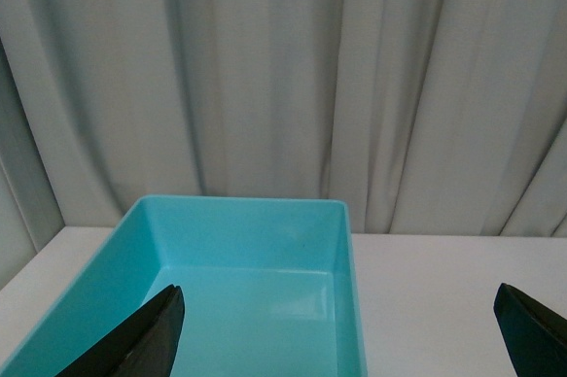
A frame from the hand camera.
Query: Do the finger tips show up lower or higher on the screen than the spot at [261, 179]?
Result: Lower
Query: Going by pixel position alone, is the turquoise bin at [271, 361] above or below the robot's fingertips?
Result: Below
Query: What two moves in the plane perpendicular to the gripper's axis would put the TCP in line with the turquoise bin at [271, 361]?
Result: 34 millimeters left and 250 millimeters down
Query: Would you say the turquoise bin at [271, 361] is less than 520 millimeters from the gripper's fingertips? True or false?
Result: True
